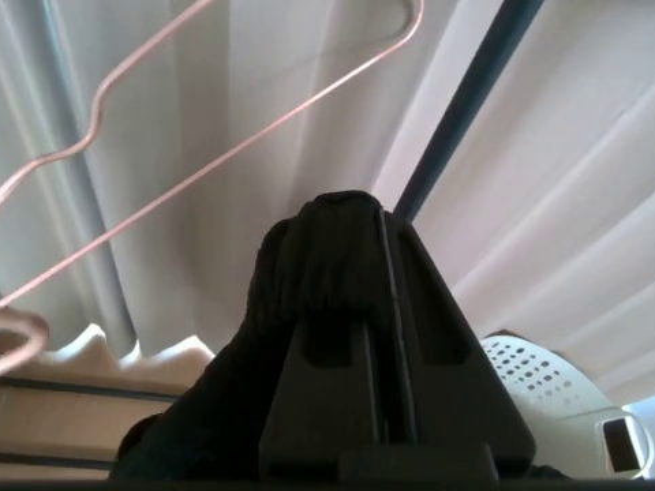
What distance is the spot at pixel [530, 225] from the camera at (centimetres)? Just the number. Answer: 64.7
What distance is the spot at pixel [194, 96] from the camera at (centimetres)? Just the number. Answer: 52.5
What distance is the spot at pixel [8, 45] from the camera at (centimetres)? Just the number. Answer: 46.5
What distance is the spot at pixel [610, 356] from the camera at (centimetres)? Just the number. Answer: 93.8
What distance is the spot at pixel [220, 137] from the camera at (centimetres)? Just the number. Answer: 57.8
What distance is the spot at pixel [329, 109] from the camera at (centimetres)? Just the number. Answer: 52.1
